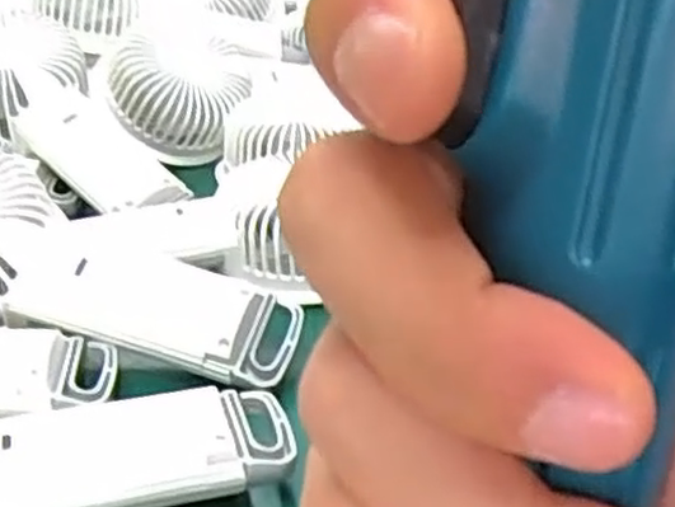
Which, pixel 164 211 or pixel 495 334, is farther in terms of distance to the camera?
pixel 164 211

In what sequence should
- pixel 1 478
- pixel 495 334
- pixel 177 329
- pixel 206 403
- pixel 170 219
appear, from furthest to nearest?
1. pixel 170 219
2. pixel 177 329
3. pixel 206 403
4. pixel 1 478
5. pixel 495 334

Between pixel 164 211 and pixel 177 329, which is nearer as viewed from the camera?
pixel 177 329

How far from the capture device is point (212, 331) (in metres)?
0.339

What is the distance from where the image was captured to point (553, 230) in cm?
10.0

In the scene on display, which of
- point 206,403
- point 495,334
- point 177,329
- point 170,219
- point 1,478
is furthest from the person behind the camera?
point 170,219

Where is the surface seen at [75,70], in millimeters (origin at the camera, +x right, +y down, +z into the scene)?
(-140, -98, 483)

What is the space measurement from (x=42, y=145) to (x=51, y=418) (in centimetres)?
21.0

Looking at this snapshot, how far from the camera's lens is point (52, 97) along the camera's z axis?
18.02 inches

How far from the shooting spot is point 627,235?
0.324 feet

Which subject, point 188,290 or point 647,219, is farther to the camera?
point 188,290

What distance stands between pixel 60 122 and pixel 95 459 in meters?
0.230

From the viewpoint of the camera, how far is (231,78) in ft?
1.699

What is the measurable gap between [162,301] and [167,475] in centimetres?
8.8

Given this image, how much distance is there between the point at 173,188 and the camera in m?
0.443

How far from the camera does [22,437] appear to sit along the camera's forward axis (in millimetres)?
272

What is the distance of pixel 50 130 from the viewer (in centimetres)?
45.1

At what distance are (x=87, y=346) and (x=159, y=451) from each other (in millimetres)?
82

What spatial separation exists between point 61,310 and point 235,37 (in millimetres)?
262

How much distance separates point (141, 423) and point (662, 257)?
217 mm

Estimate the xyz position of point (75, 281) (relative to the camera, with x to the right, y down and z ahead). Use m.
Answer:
(-0.098, 0.010, 0.341)

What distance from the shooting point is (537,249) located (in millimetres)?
101

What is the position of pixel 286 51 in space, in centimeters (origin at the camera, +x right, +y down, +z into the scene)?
(-3.2, -12.8, 56.7)
